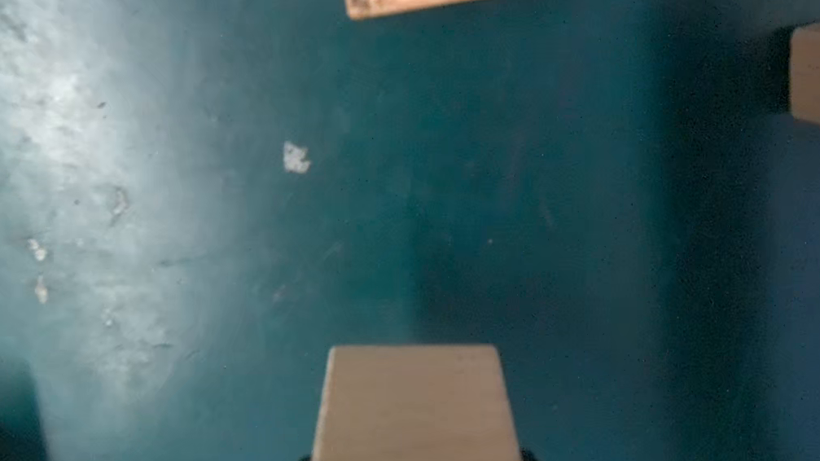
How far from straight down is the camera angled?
~20 deg.
